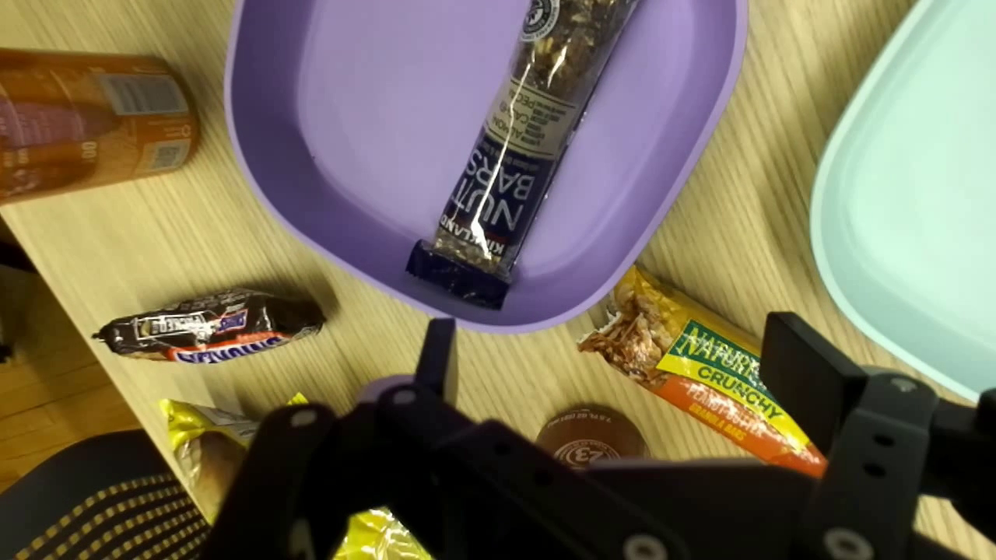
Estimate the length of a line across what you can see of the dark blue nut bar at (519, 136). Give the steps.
Physical size ≈ 3.3 cm
Edges: (486, 121), (562, 156)
Size in pixels = √((562 − 486)² + (156 − 121)²) = 84 px
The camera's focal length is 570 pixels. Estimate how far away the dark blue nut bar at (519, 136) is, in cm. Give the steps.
Depth = focal length × physical size / size in pixels = 570 × 3.3 / 84 = 22.4 cm
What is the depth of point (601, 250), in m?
0.239
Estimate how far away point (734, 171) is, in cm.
22.6
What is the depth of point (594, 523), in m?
0.073
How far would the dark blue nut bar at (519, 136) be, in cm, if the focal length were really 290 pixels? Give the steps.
Depth = focal length × physical size / size in pixels = 290 × 3.3 / 84 = 11.4 cm
